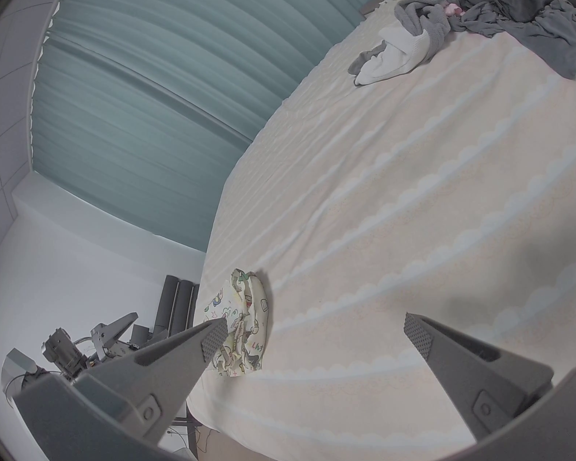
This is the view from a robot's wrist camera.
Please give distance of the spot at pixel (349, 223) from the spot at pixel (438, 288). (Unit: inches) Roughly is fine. The distance is about 6 in.
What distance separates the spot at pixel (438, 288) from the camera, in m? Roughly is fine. 0.13 m, roughly.
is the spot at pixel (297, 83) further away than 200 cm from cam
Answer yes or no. no
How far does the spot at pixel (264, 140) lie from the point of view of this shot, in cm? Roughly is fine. The camera is 96 cm from the spot at pixel (264, 140).
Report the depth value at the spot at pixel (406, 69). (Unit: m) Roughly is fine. About 0.24 m from the camera.
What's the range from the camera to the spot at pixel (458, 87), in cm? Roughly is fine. Maybe 16 cm.
